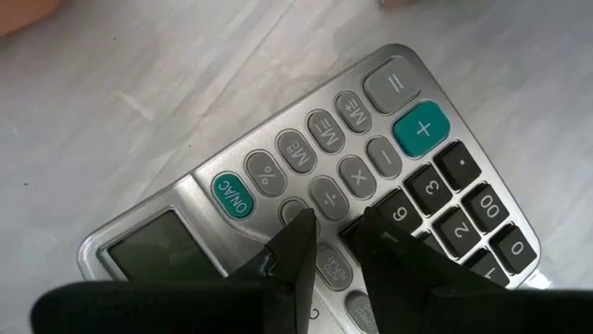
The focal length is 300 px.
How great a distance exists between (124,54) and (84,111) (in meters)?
0.03

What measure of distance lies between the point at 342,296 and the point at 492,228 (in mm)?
69

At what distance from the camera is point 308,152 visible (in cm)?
11.4

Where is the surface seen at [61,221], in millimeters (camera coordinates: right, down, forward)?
(-106, 23, 133)

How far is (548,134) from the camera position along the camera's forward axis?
5.47 inches

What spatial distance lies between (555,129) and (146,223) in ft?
0.59

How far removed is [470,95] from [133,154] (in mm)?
155

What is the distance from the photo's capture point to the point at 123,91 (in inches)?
5.20

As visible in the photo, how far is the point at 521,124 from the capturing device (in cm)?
13.8

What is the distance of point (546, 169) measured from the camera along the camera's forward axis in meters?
0.14

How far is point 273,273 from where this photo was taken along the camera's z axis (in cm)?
6.1

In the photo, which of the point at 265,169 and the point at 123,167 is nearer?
the point at 265,169

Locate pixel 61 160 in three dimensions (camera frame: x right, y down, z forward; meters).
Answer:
(-0.106, -0.005, 0.132)

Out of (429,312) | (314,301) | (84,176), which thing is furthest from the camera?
(84,176)

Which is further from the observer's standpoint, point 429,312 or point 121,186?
point 121,186

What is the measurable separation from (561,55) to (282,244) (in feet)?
0.52

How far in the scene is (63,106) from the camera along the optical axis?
131mm

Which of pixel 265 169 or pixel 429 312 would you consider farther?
pixel 265 169

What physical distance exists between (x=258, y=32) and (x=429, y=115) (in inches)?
3.24

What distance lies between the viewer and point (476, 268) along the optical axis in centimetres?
12.2

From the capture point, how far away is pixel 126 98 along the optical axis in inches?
5.21

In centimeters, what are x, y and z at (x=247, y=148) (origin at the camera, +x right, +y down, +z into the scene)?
(-1.9, -0.8, 11.1)

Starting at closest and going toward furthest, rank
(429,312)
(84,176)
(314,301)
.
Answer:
(429,312) < (314,301) < (84,176)
